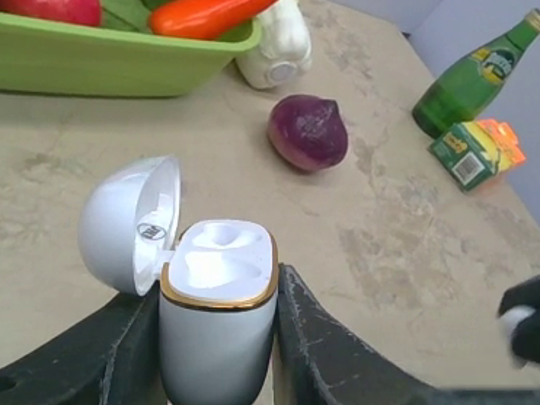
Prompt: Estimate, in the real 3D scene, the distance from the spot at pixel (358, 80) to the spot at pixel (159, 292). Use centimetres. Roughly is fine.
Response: About 64 centimeters

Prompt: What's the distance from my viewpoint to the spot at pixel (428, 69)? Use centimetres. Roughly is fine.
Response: About 95 centimeters

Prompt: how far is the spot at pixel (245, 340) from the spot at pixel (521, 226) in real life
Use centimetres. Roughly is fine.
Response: About 70 centimeters

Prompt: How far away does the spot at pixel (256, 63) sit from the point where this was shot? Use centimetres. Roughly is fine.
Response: About 54 centimeters

